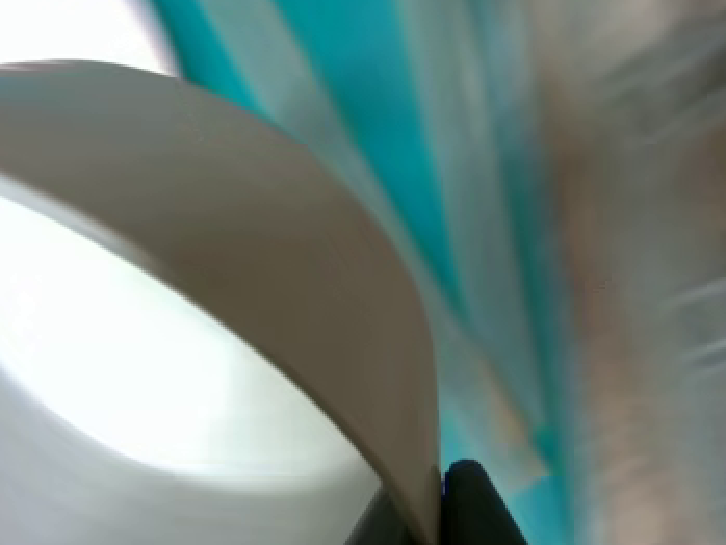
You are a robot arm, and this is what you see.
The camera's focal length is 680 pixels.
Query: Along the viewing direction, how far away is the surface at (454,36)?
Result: Roughly 23.2cm
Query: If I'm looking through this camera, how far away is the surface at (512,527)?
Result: Roughly 7.3cm
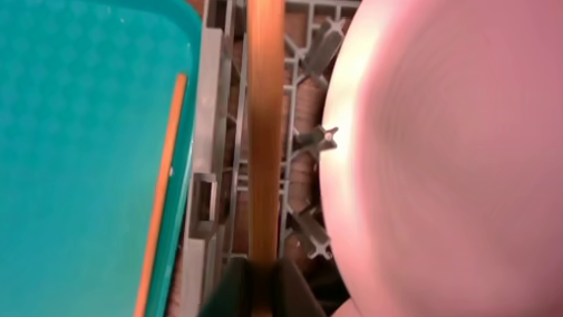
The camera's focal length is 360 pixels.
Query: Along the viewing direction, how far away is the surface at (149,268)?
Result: Roughly 25.1cm
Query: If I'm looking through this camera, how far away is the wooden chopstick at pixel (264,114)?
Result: Roughly 7.4cm
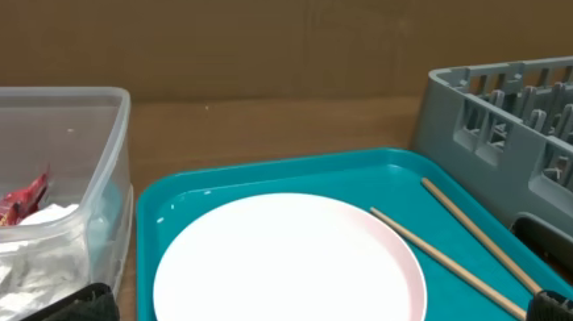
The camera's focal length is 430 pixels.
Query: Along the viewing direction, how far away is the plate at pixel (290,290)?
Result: Roughly 31.3cm
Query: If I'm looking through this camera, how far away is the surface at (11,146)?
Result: Roughly 36.9cm
